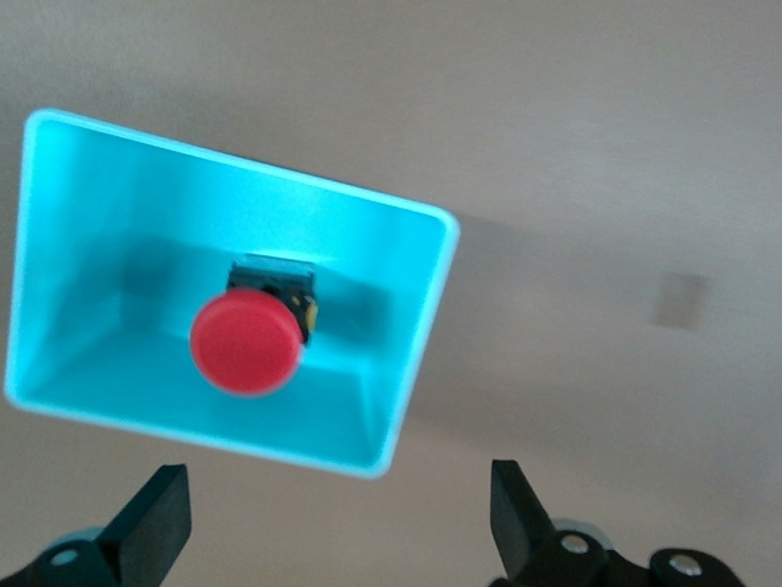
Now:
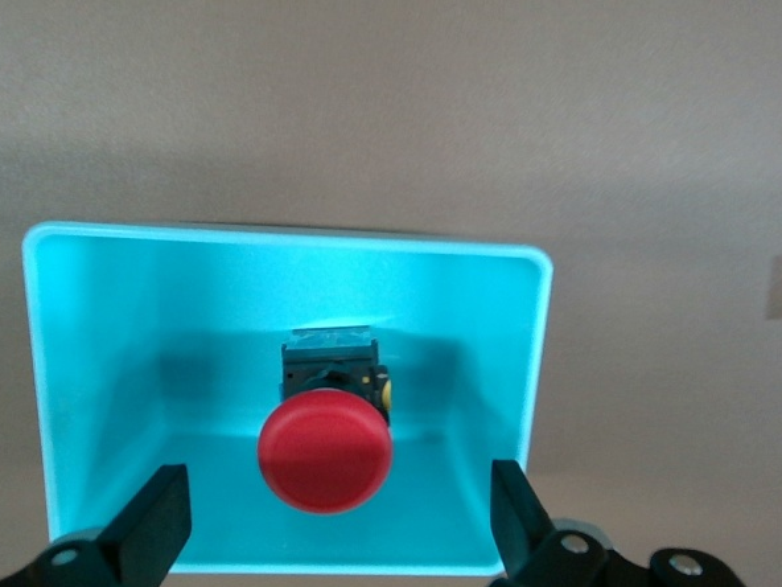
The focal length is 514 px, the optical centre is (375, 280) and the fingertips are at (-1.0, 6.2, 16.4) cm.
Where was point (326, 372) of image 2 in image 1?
[263, 284]
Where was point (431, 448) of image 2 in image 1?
[345, 378]
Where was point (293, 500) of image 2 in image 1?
[212, 375]
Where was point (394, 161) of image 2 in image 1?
[359, 125]
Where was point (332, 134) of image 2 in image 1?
[310, 90]
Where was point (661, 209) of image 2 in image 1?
[578, 212]
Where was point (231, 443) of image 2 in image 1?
[175, 342]
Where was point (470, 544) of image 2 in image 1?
[355, 449]
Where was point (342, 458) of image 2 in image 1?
[258, 349]
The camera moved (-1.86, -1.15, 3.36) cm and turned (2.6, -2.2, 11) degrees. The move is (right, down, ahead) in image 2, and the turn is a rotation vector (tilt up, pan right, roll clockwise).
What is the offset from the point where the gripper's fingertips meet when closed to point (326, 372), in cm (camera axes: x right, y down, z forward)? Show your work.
Match in image 1: (263, 284)
Lens distortion: small
With the camera's turn undone = (263, 284) rotated by (-2.6, 2.2, -11) degrees = (288, 326)
Disparity in y = 326 - 372 = -46 px
Pixels from centre = 326 - 280 = 46 px
Depth = (focal length * move down - pixels from centre * move ahead) / disparity = (514 * (-1.15) - 46 * 3.36) / (-46) = (-591.1 - 154.56) / (-46) = -745.66 / (-46) = 16.2 cm
Right of the camera = (x - centre x) * depth / focal length = (326 - 375) * 16.2 / 514 = -1.5 cm
Down from the camera = (y - centre y) * depth / focal length = (372 - 280) * 16.2 / 514 = 2.9 cm
From the fingertips = (right, down, depth) - fingertips = (-1.5, 2.9, 16.2) - (-1.0, 6.2, 16.4) = (-0.5, -3.3, -0.2) cm
Between the fingers? no
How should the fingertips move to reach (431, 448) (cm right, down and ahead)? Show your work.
Match in image 1: (345, 378)
Lens distortion: small
With the camera's turn undone = (345, 378) rotated by (-2.6, 2.2, -11) degrees = (386, 404)
Disparity in x = 386 - 431 = -45 px
Pixels from centre = 386 - 375 = 11 px
Depth = (focal length * move right - pixels from centre * move ahead) / disparity = (514 * (-1.86) - 11 * 3.36) / (-45) = (-956.04 - 36.96) / (-45) = -993 / (-45) = 22.1 cm
Right of the camera = (x - centre x) * depth / focal length = (431 - 375) * 22.1 / 514 = 2.4 cm
Down from the camera = (y - centre y) * depth / focal length = (448 - 280) * 22.1 / 514 = 7.2 cm
From the fingertips = (right, down, depth) - fingertips = (2.4, 7.2, 22.1) - (-1.0, 6.2, 16.4) = (3.4, 1.0, 5.7) cm
Between the fingers? no
